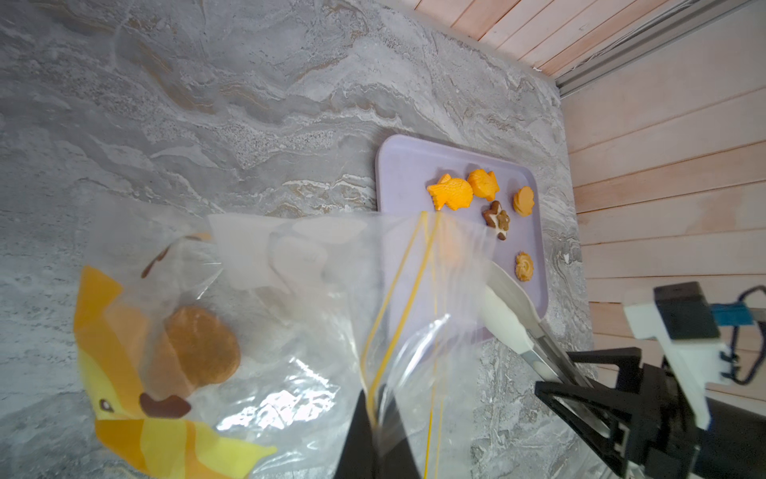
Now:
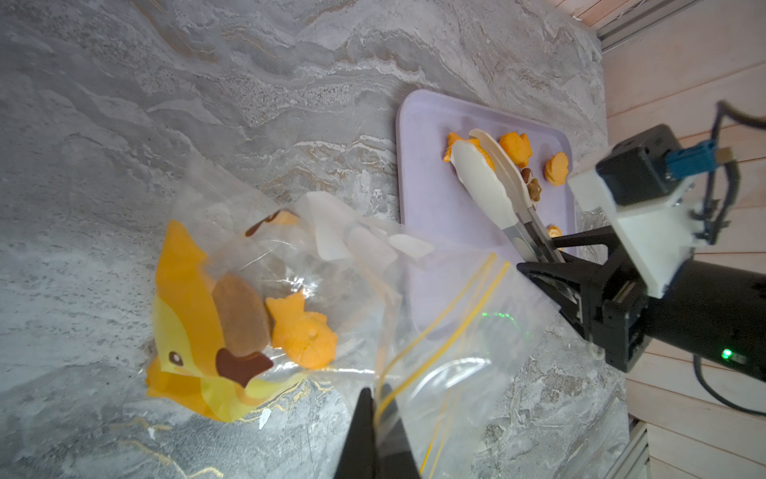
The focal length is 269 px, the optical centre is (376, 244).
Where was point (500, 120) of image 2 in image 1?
[471, 159]
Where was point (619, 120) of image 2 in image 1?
[579, 156]
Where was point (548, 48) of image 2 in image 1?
[512, 95]
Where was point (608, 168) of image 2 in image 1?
moved
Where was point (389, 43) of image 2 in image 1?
[369, 94]
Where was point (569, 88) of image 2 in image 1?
[533, 129]
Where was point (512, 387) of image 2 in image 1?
[490, 408]
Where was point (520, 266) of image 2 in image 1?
moved
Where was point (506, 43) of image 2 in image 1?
[474, 92]
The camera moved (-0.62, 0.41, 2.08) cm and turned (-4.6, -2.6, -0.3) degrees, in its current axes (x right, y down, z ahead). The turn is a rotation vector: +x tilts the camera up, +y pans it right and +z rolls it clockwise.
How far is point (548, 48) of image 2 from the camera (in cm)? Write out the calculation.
In image 1: (512, 95)
Lens distortion: small, but non-square pixels can throw off triangulation
Estimated depth ≈ 37.9 cm
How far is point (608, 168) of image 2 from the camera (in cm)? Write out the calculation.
In image 1: it moved, so can't triangulate
Estimated depth ≈ 15.1 cm
